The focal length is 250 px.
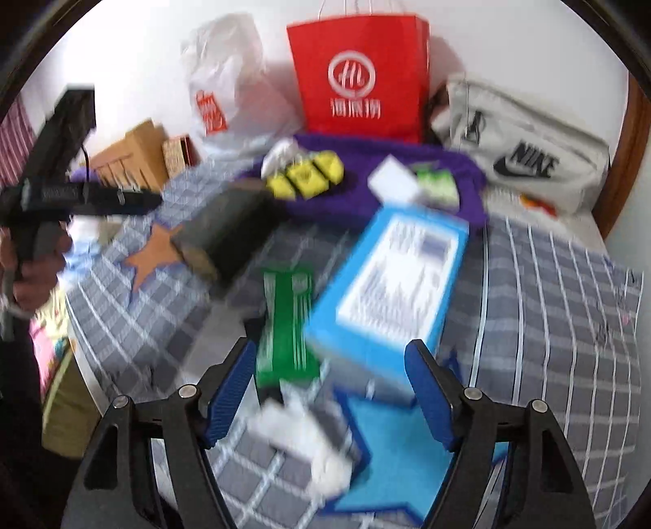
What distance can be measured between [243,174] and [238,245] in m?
0.159

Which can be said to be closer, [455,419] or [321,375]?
[455,419]

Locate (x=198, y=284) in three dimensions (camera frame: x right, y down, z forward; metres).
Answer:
(-0.161, 0.009, 0.276)

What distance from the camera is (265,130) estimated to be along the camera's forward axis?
42.1 centimetres

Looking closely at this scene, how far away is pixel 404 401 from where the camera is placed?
0.176 m

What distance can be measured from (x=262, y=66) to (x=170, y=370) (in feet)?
1.772

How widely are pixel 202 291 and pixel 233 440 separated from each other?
0.564 feet

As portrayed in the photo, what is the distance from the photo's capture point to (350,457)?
0.154m

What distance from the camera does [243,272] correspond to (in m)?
0.279

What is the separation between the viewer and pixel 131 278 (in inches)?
11.83

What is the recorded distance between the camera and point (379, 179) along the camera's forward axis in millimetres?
303

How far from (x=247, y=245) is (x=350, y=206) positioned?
0.414 feet

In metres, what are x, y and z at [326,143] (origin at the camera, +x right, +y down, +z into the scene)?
(-0.007, -0.248, 0.417)

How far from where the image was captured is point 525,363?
0.540 feet

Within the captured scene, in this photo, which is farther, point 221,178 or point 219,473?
point 221,178

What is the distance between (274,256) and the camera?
28.9cm

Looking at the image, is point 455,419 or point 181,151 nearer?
point 455,419
